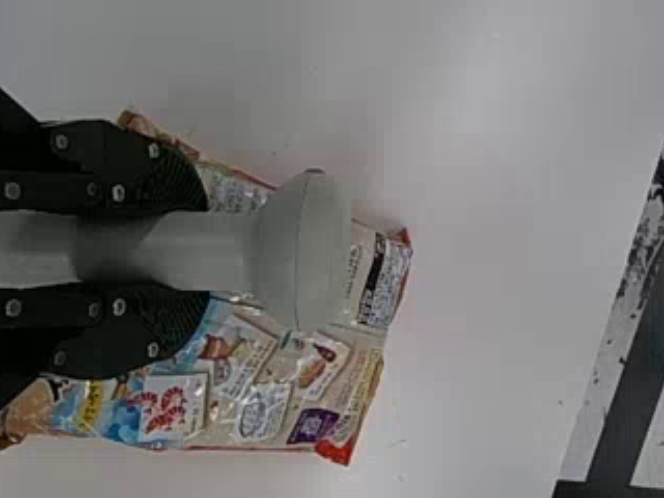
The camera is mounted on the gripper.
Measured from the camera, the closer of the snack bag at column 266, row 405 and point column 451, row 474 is the snack bag at column 266, row 405.
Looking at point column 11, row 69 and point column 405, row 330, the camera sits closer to point column 11, row 69.
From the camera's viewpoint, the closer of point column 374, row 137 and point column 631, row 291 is point column 374, row 137.
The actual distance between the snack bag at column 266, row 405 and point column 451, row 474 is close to 9.0 inches.
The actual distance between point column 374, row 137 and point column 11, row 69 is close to 8.2 inches.
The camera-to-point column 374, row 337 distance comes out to 11.2 inches.
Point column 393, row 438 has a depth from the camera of 14.3 inches.
